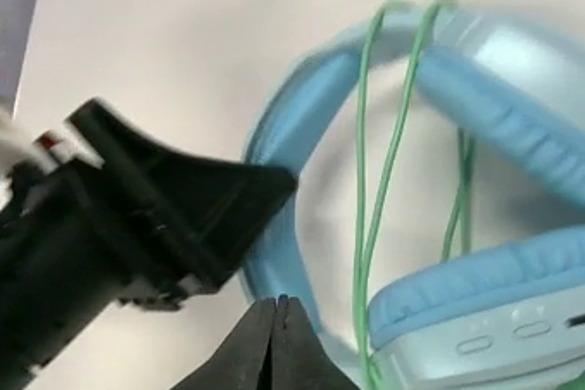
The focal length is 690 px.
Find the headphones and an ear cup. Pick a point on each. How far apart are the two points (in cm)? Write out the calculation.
Headphones: pixel (511, 318), depth ≈ 23.8 cm
Ear cup: pixel (565, 257), depth ≈ 23.8 cm
Gap across the image ≈ 2.8 cm
Depth gap = 23.8 - 23.8 = 0.0 cm
Straight-line distance = √(gap across the image² + depth gap²) = √(2.8² + 0.0²) = 2.8 cm
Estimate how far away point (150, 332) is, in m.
0.490
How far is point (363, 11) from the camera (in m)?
0.412
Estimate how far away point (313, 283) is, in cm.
40.1
